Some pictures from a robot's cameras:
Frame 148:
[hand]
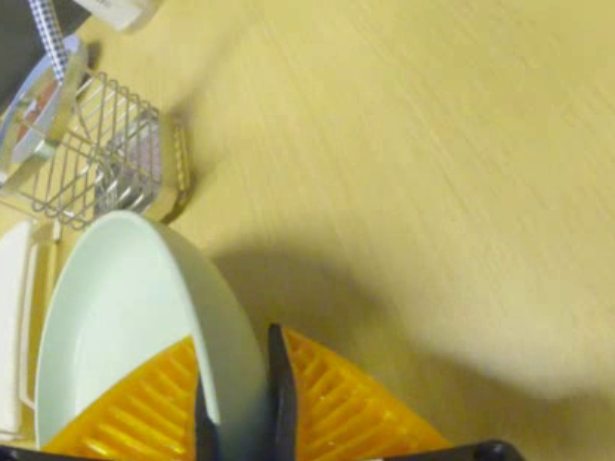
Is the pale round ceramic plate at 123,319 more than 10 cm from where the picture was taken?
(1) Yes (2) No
1
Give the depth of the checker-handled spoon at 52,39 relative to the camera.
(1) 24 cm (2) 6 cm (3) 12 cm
1
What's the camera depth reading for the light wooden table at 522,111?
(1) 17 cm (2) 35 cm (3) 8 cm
1
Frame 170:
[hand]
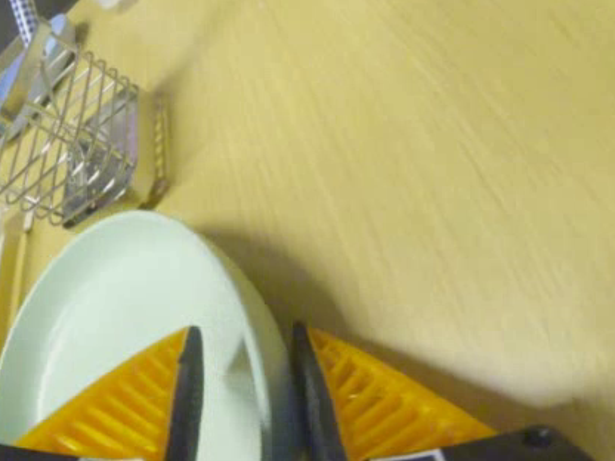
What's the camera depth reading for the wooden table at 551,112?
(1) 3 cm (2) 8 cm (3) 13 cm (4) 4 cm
3
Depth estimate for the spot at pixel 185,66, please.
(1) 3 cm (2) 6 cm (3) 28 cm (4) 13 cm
3
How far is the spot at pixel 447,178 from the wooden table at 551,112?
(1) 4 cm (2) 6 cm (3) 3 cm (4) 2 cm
1
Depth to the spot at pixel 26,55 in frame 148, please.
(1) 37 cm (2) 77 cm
2
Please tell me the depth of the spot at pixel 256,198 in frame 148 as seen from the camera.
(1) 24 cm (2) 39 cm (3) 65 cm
1
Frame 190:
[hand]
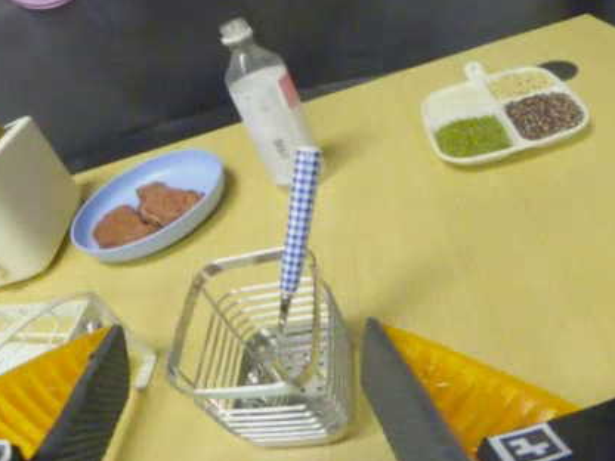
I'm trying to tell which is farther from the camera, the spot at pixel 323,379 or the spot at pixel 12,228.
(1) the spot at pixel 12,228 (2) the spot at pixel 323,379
1
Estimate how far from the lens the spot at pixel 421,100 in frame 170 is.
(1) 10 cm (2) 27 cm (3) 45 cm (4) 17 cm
4
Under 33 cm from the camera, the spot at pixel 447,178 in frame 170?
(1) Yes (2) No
1
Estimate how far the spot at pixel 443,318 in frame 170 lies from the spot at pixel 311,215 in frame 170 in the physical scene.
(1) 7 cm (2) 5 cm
1
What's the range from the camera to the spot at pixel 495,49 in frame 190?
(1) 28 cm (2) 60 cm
2
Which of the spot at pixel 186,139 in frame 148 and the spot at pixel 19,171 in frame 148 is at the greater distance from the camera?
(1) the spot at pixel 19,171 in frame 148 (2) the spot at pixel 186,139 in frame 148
2
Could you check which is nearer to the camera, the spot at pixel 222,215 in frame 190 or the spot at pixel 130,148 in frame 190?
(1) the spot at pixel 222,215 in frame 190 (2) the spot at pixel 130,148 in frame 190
1
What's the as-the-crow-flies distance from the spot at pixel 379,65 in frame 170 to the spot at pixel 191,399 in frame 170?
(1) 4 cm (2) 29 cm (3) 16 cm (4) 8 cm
3
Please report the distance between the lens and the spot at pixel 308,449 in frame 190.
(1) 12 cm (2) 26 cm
2
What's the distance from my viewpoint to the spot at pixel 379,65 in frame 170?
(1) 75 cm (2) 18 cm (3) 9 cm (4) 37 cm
2
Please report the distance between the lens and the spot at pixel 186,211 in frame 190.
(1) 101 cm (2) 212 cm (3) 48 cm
3
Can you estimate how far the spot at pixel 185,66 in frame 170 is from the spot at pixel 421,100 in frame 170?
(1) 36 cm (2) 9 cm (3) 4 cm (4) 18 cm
4
